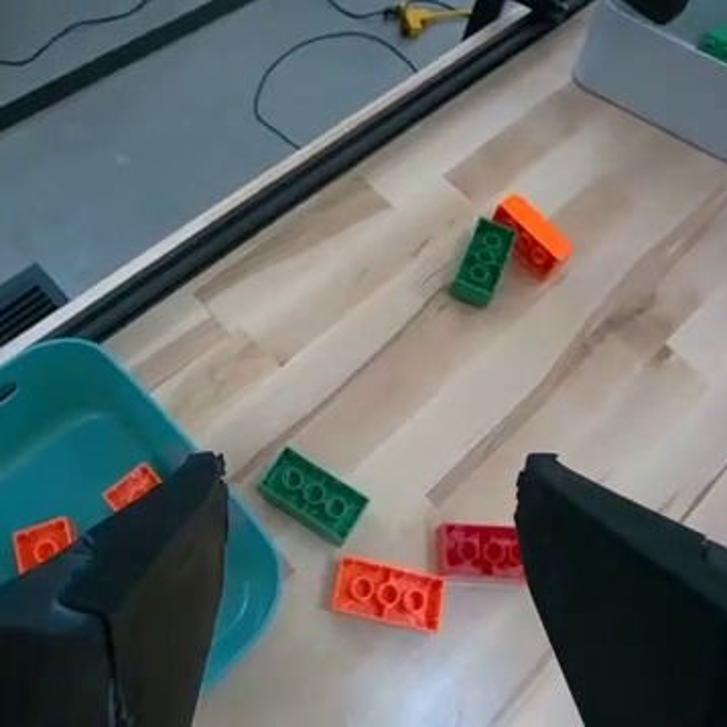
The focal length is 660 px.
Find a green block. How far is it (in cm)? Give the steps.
Position in the image: (305, 492)
Edge pixels: (272, 469), (353, 523)
Apparent size = sqrt((353 - 272)^2 + (523 - 469)^2) = 97 px
True size: about 6.1 cm
Depth = focal length * true size / apparent size = 660 * 6.1 / 97 = 41.5 cm
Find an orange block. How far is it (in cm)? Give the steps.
Position in the image: (382, 593)
Edge pixels: (335, 582), (442, 607)
Apparent size = sqrt((442 - 335)^2 + (607 - 582)^2) = 110 px
True size: about 6.5 cm
Depth = focal length * true size / apparent size = 660 * 6.5 / 110 = 39.0 cm
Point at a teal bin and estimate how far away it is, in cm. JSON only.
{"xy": [9, 461], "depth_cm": 41.6}
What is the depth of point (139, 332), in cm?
47.1
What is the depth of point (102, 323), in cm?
45.6
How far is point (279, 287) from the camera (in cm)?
49.4
